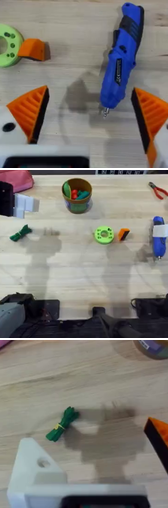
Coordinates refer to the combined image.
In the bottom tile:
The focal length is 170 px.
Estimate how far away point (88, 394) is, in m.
0.45
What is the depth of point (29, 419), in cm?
46.2
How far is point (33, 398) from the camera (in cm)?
46.7
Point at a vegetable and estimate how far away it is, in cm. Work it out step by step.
Location: (62, 424)
Endpoints: (48, 439), (74, 409)
Apparent span = √((74 - 48)² + (439 - 409)²) = 40 px
True span ≈ 10.3 cm
Distance from the camera = focal length · true span / apparent span = 170 · 10.3 / 40 = 43.8 cm
